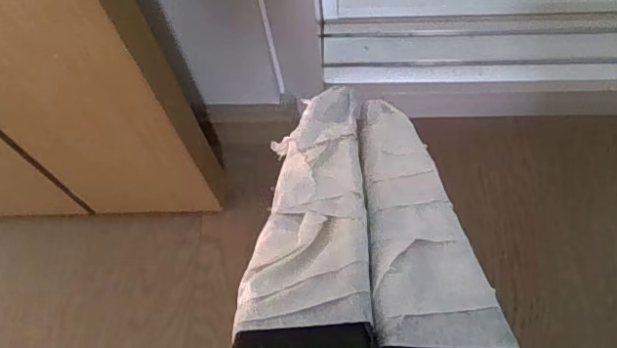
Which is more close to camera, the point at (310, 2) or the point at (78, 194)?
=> the point at (310, 2)
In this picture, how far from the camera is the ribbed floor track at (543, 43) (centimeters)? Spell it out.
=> seventy-four centimetres
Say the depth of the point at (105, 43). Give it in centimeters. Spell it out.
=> forty-one centimetres
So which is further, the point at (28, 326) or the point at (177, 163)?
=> the point at (28, 326)
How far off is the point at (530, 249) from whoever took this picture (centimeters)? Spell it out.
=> seventy-two centimetres
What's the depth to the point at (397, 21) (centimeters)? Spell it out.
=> seventy-six centimetres
